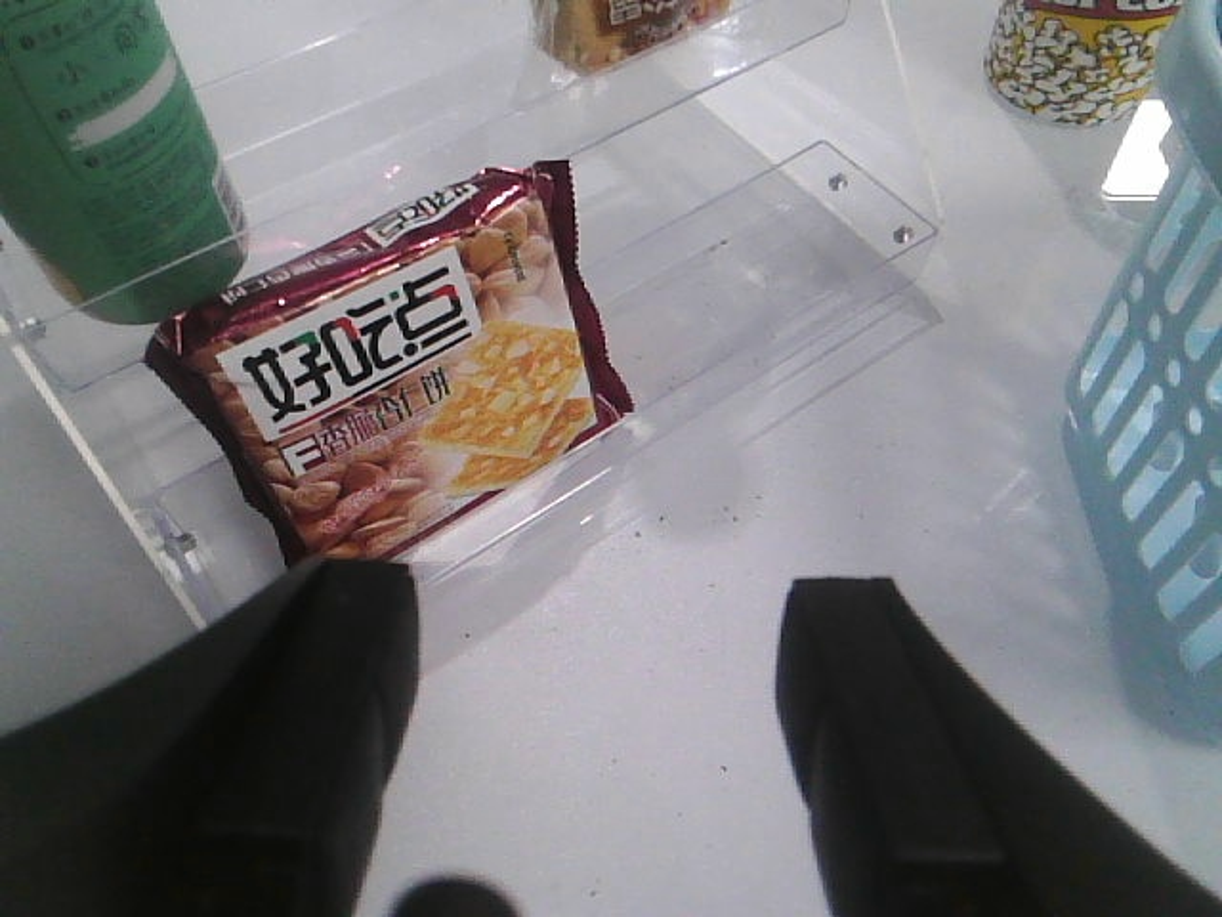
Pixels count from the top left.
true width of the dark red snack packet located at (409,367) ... 13.7 centimeters
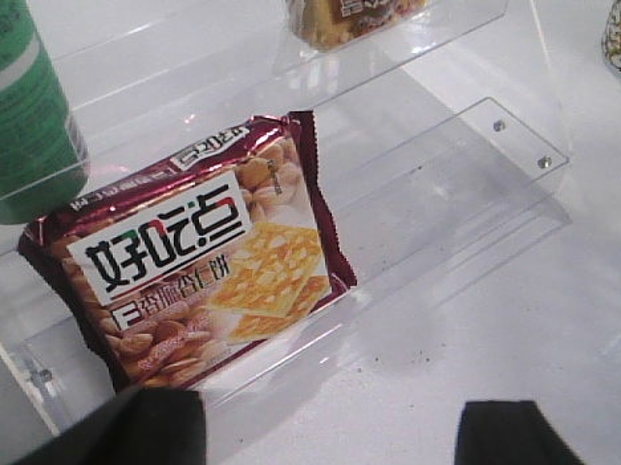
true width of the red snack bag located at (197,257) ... 13.8 centimeters
